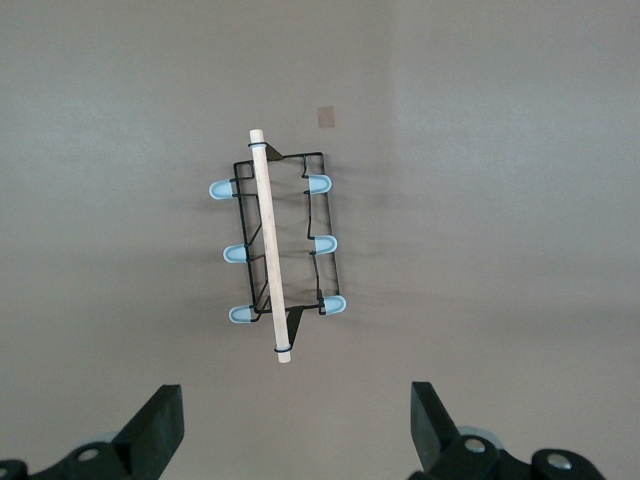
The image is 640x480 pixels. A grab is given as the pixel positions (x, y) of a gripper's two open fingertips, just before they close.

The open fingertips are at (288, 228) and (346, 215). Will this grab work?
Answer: No

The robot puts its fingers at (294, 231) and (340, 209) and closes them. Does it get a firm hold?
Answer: No

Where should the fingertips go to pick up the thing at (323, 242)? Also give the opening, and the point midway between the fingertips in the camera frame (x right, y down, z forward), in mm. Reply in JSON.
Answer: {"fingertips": [[307, 242], [344, 241]], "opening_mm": 44, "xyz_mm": [4, -3, 462]}

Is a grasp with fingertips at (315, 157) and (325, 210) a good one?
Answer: Yes

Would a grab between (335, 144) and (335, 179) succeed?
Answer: No

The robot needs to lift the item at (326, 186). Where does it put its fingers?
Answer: [[320, 168], [320, 202]]

